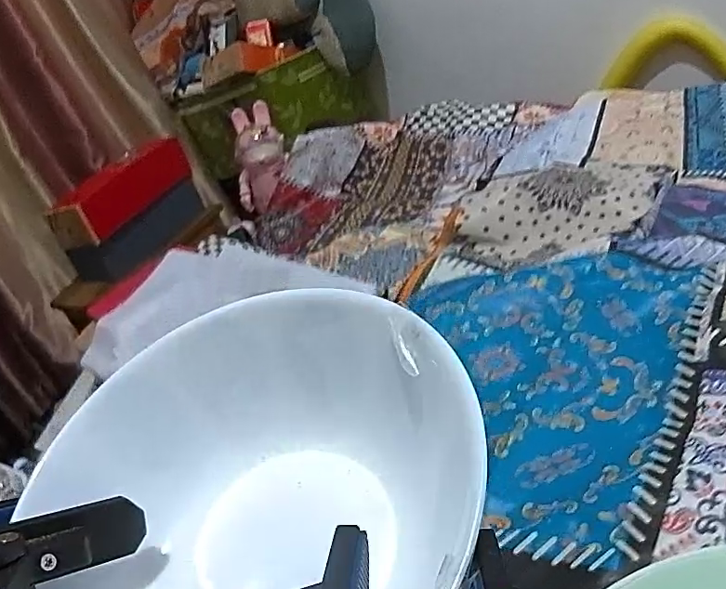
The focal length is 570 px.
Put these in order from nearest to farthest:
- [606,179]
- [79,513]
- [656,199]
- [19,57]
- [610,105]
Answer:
[79,513]
[656,199]
[606,179]
[610,105]
[19,57]

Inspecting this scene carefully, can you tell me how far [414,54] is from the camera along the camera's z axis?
1.716 metres

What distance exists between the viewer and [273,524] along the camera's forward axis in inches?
6.30

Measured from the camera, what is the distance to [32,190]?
56.33 inches

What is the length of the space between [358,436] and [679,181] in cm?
64.1

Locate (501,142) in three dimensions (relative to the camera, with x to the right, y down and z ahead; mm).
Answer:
(229, -266, 941)

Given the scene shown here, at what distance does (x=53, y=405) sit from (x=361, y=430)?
1690mm

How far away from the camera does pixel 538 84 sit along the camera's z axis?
1.567 metres

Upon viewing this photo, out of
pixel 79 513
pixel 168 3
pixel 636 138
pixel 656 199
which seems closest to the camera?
pixel 79 513

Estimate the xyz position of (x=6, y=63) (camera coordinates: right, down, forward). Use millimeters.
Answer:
(-1058, -745, 1384)

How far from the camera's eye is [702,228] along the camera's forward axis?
50.8 cm

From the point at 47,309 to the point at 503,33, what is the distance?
1.506 metres

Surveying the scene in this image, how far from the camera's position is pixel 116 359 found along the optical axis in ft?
2.512

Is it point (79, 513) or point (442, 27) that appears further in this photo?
point (442, 27)

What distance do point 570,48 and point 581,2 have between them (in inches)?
5.87

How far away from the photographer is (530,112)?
3.210 ft

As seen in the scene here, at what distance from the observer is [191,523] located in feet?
0.552

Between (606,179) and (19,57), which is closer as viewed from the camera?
(606,179)

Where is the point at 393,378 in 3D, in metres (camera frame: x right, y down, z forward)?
(0.008, 0.022, 0.152)

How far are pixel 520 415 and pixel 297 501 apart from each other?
19.7cm

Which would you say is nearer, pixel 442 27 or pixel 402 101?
pixel 442 27

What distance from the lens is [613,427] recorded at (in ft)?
0.969

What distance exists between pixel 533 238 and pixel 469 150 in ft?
1.399
